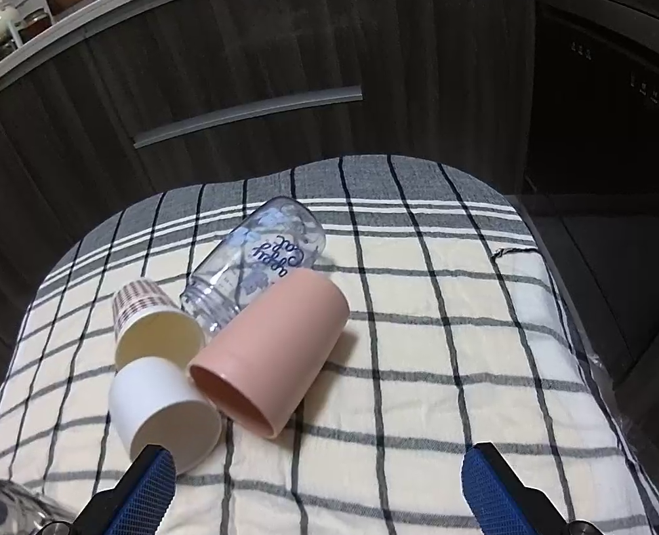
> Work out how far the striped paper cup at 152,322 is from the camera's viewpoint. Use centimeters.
About 27 cm.
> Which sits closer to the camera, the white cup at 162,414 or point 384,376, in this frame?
The white cup at 162,414.
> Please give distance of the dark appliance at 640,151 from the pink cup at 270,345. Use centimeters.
About 57 cm.
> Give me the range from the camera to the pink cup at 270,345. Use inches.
About 9 in.
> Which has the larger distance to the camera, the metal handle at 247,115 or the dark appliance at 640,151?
The metal handle.
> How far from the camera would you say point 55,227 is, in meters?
About 1.07 m.
